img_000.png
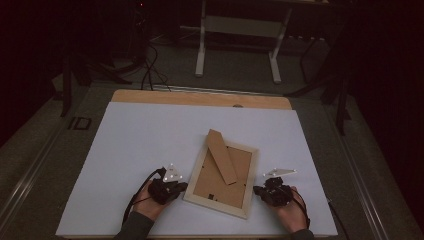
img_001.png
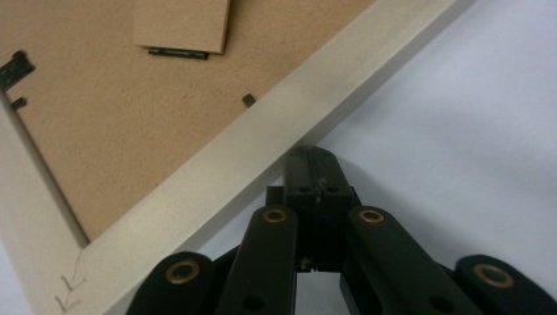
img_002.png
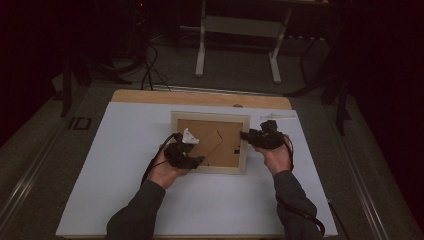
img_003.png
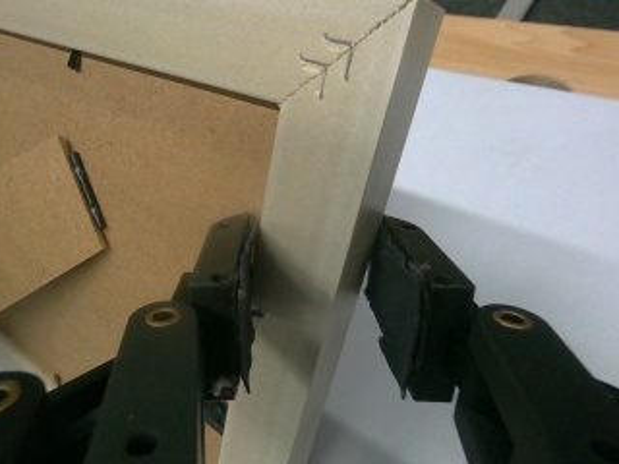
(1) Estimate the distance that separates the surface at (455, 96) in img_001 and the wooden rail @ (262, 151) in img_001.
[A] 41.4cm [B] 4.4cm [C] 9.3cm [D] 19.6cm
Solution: [C] 9.3cm
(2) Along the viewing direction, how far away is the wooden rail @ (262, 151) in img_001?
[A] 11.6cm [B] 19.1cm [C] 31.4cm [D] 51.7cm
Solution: [A] 11.6cm
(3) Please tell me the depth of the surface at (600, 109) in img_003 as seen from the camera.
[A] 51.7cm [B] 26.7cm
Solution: [B] 26.7cm
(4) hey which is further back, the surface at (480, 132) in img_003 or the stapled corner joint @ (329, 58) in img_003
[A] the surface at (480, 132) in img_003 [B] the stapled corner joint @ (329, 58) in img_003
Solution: [A] the surface at (480, 132) in img_003
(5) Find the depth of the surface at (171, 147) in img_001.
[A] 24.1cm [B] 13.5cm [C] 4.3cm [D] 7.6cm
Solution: [B] 13.5cm
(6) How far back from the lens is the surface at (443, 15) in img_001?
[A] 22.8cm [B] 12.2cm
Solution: [B] 12.2cm
